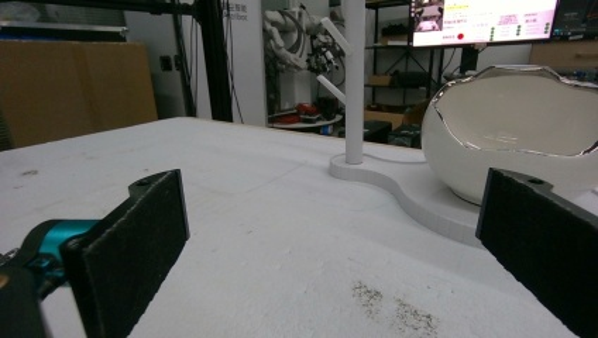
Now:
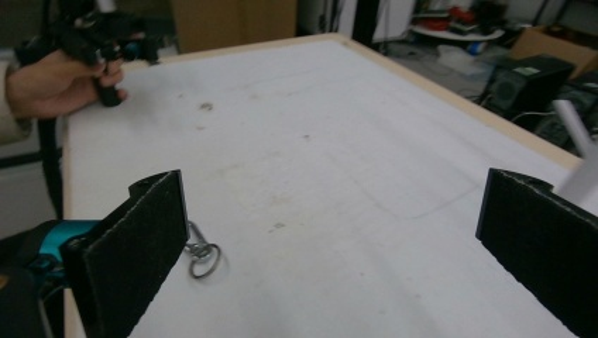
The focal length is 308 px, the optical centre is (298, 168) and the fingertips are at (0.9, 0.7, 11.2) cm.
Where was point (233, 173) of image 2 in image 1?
[55, 207]
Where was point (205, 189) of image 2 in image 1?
[16, 224]
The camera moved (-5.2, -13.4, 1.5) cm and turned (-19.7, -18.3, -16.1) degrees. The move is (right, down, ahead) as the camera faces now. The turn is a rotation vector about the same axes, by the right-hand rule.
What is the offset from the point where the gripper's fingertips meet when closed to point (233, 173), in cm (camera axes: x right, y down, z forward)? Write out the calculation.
Same point in image 1: (55, 207)
Lens distortion: small
Without the rotation = (55, 207) rotated by (19.7, 18.3, 16.1) degrees = (191, 54)
Disparity in y = 54 - 173 = -119 px
Pixels from centre = 54 - 168 = -114 px
Depth = (focal length * move down - pixels from centre * move ahead) / disparity = (308 * (-13.4) - (-114) * 1.5) / (-119) = (-4127.2 - (-171)) / (-119) = -3956.2 / (-119) = 33.2 cm
Right of the camera = (x - centre x) * depth / focal length = (233 - 298) * 33.2 / 308 = -7.0 cm
Down from the camera = (y - centre y) * depth / focal length = (173 - 168) * 33.2 / 308 = 0.5 cm
Offset = (right, down, depth) - fingertips = (-7.0, 0.5, 33.2) - (0.9, 0.7, 11.2) = (-7.9, -0.2, 22.0) cm
Between the fingers? no
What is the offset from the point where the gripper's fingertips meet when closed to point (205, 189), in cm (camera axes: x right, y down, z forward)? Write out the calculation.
Same point in image 1: (16, 224)
Lens distortion: small
Without the rotation = (16, 224) rotated by (19.7, 18.3, 16.1) degrees = (163, 62)
Disparity in y = 62 - 189 = -127 px
Pixels from centre = 62 - 168 = -106 px
Depth = (focal length * move down - pixels from centre * move ahead) / disparity = (308 * (-13.4) - (-106) * 1.5) / (-127) = (-4127.2 - (-159)) / (-127) = -3968.2 / (-127) = 31.2 cm
Right of the camera = (x - centre x) * depth / focal length = (205 - 298) * 31.2 / 308 = -9.4 cm
Down from the camera = (y - centre y) * depth / focal length = (189 - 168) * 31.2 / 308 = 2.1 cm
Offset = (right, down, depth) - fingertips = (-9.4, 2.1, 31.2) - (0.9, 0.7, 11.2) = (-10.3, 1.4, 20.0) cm
Between the fingers? no
